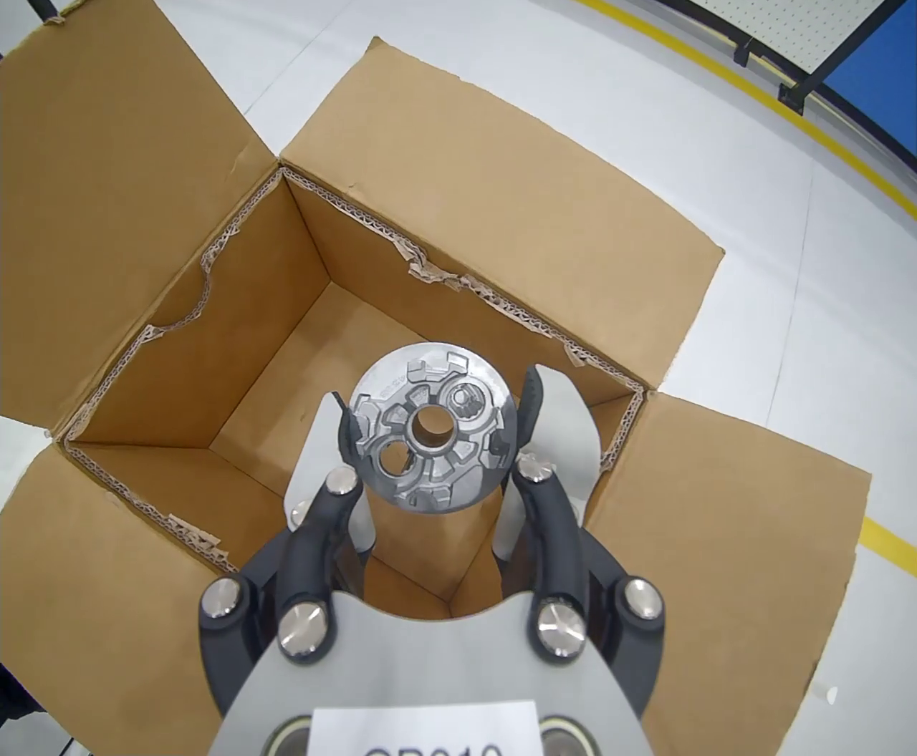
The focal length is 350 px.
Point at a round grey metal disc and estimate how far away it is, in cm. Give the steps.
Location: (450, 476)
Endpoints: (426, 342), (443, 512)
Span in the image = √((443 - 426)² + (512 - 342)²) = 171 px
True span ≈ 5.6 cm
Depth = focal length · true span / span in the image = 350 · 5.6 / 171 = 11.5 cm
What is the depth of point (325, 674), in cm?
5.3
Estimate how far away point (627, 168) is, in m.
1.177
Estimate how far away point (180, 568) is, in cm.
18.1
